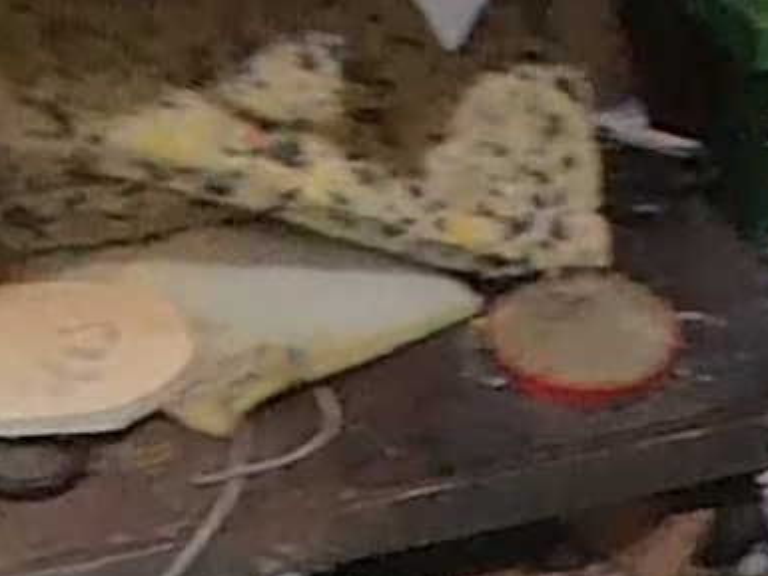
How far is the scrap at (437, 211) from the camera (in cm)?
72.8
